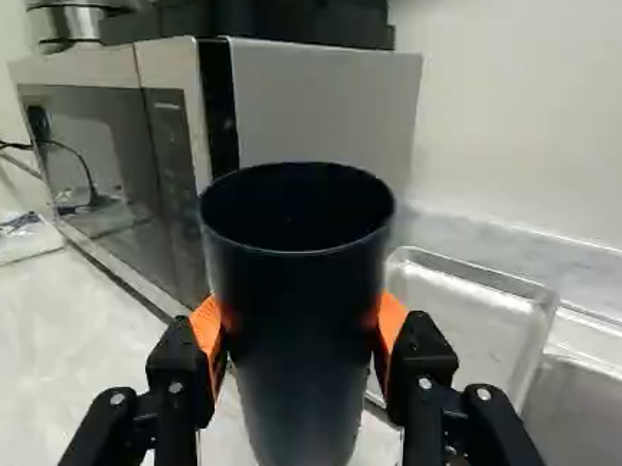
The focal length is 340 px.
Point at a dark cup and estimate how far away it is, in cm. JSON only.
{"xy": [294, 230], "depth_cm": 18.5}
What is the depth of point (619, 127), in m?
0.407
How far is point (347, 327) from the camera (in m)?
0.121
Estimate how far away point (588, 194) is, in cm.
44.8
